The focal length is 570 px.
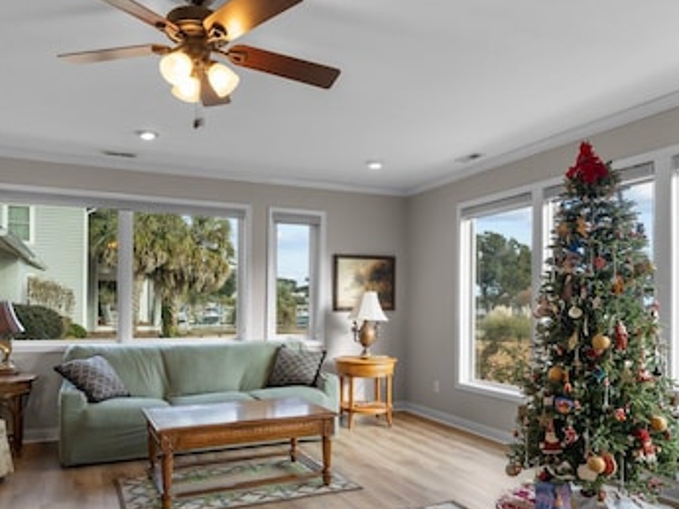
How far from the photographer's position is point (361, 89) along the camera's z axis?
375cm

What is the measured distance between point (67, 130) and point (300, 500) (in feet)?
11.0

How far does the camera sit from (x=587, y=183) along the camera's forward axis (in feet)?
11.0

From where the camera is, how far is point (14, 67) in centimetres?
340

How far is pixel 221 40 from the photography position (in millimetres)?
2495

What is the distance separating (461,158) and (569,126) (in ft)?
3.72

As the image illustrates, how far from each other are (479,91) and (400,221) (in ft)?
10.3

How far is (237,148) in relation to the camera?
16.7 ft

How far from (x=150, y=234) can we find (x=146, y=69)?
8.25 ft

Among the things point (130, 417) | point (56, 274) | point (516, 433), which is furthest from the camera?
point (56, 274)

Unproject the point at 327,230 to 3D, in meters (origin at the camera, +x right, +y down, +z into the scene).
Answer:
(-0.14, -0.24, 6.40)

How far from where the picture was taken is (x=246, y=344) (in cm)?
554

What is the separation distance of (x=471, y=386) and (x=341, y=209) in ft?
7.90

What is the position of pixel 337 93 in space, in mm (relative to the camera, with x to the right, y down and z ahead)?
(-16, -1034, 3817)

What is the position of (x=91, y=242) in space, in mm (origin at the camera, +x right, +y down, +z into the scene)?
(-2386, -95, 5448)

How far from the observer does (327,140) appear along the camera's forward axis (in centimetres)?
485

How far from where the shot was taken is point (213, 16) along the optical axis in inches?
91.0

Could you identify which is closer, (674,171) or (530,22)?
(530,22)

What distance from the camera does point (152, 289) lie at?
18.6 feet

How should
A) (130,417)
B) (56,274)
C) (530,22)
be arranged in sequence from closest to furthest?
1. (530,22)
2. (130,417)
3. (56,274)

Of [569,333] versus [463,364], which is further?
[463,364]

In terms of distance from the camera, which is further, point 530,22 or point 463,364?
point 463,364

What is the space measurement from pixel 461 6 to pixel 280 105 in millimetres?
1609
